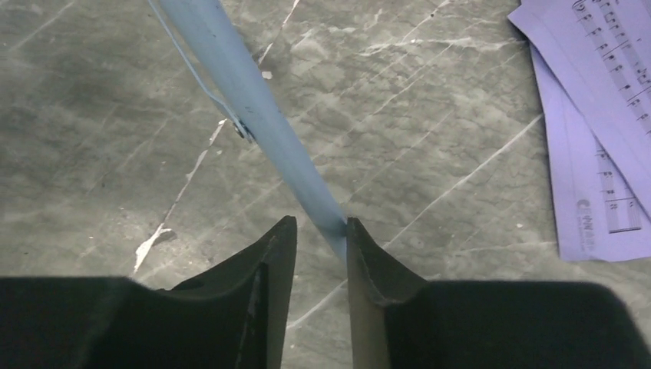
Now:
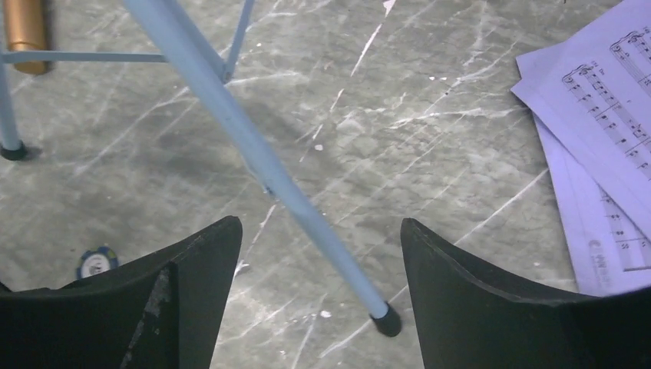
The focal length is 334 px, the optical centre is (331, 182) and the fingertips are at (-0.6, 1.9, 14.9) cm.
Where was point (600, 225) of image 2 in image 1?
[592, 183]
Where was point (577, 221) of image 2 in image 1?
[568, 177]
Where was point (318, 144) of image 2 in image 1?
[265, 71]
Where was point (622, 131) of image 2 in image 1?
[628, 75]
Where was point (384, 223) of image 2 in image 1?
[351, 176]
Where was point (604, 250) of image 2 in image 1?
[592, 210]
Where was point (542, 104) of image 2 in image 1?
[546, 36]
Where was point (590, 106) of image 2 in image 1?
[599, 42]
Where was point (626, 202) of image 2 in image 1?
[621, 158]
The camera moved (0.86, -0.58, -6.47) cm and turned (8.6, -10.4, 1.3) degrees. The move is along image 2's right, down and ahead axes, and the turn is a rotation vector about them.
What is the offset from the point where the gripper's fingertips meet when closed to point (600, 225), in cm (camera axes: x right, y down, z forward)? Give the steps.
Same point in image 1: (592, 183)
Lens distortion: small
Corrected for the turn = (592, 183) rotated by (-8.6, 10.4, -1.3) degrees = (712, 231)
Parallax in x = 712 - 600 = 112 px
Pixels from centre = 712 - 331 = 381 px
Depth = (focal length × move right - pixels from centre × move ahead) / parallax = (334 × 0.86 - 381 × (-6.47)) / 112 = (287.24 - (-2465.07)) / 112 = 2752.31 / 112 = 24.6 cm
Right of the camera ≈ 20.1 cm
Down from the camera ≈ 3.2 cm
Offset = (right, down, depth) - fingertips = (20.1, 3.2, 24.6) - (-0.6, 1.9, 14.9) = (20.7, 1.3, 9.7) cm
Would the fingertips close on that exact spot? no
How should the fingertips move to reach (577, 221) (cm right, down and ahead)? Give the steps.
Same point in image 1: (568, 177)
Lens distortion: small
Corrected for the turn = (568, 177) rotated by (-8.6, 10.4, -1.3) degrees = (677, 224)
Parallax in x = 677 - 577 = 100 px
Pixels from centre = 677 - 331 = 346 px
Depth = (focal length × move right - pixels from centre × move ahead) / parallax = (334 × 0.86 - 346 × (-6.47)) / 100 = (287.24 - (-2238.62)) / 100 = 2525.86 / 100 = 25.3 cm
Right of the camera ≈ 18.9 cm
Down from the camera ≈ 2.9 cm
Offset = (right, down, depth) - fingertips = (18.9, 2.9, 25.3) - (-0.6, 1.9, 14.9) = (19.5, 1.0, 10.4) cm
Would the fingertips close on that exact spot? no
